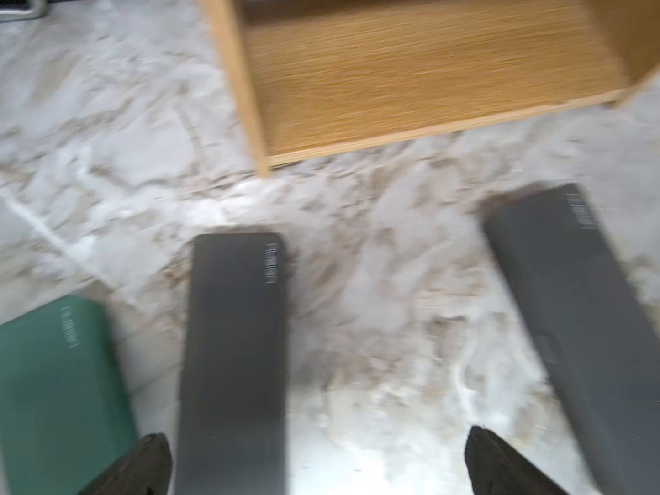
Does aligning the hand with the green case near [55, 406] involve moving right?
no
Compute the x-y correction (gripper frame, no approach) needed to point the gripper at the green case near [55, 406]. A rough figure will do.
0.16 metres to the left / 0.07 metres down
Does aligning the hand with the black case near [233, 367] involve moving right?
no
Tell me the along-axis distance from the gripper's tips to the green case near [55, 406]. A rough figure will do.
around 0.08 metres
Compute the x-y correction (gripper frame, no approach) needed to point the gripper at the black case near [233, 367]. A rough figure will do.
0.05 metres to the left / 0.05 metres down
